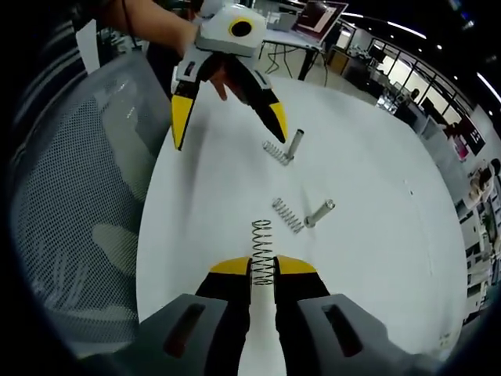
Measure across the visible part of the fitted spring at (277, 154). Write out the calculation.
True size ≈ 5.6 cm
Edges: (263, 142), (288, 163)
Apparent size = sqrt((288 - 263)^2 + (163 - 142)^2) = 33 px
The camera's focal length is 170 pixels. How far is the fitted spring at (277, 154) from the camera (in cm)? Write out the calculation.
Distance = focal length * true size / apparent size = 170 * 5.6 / 33 = 28.8 cm
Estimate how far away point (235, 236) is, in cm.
19.1
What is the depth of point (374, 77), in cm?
315.6
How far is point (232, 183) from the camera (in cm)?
23.1
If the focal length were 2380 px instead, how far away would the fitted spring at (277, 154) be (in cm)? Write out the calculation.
Distance = focal length * true size / apparent size = 2380 * 5.6 / 33 = 403.9 cm
